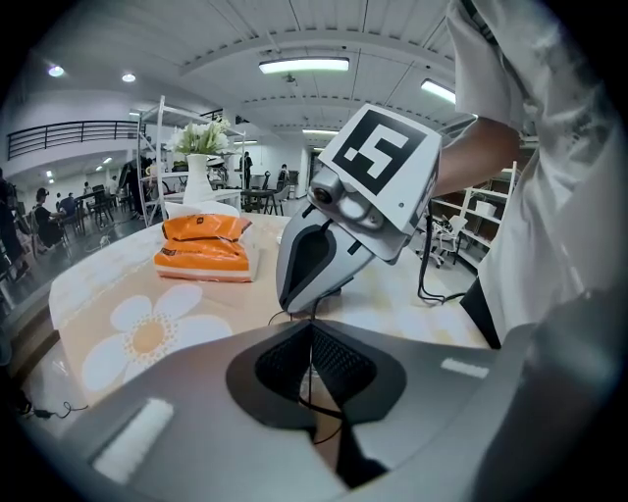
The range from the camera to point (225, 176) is 95.3 inches.
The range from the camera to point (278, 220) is 19.2 inches.
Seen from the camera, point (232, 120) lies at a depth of 105.4 inches.
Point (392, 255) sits 4.1 inches from the camera.
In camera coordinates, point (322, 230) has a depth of 5.6 inches.
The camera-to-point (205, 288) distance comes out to 6.8 inches.
